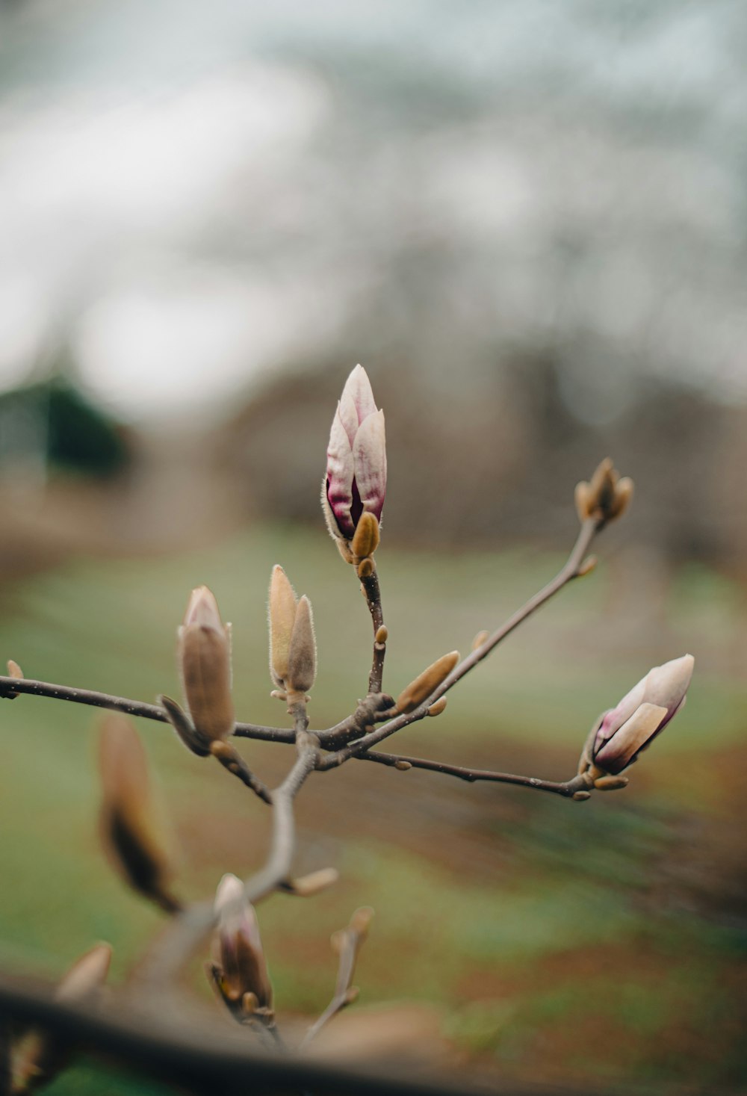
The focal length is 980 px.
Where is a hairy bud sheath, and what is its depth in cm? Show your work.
Position in the image: (131, 813)
Edges: (110, 715), (162, 908)
Span in the image = sqrt((162 - 110)^2 + (908 - 715)^2) = 200 px
True span ≈ 3.5 cm
Distance from the camera = focal length * true span / span in the image = 980 * 3.5 / 200 = 17.1 cm
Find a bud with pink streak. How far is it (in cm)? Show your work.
Position in the image: (355, 459)
Edges: (346, 545), (361, 367)
Span in the image = sqrt((361 - 346)^2 + (545 - 367)^2) = 179 px
True span ≈ 4.4 cm
Distance from the camera = focal length * true span / span in the image = 980 * 4.4 / 179 = 24.1 cm
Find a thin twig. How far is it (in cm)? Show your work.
Position in the image: (476, 654)
Edges: (321, 767), (597, 528)
Span in the image = sqrt((597 - 321)^2 + (767 - 528)^2) = 365 px
True span ≈ 9.3 cm
Distance from the camera = focal length * true span / span in the image = 980 * 9.3 / 365 = 25.0 cm
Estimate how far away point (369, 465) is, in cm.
23.7
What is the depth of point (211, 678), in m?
0.200
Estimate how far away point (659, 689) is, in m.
0.243
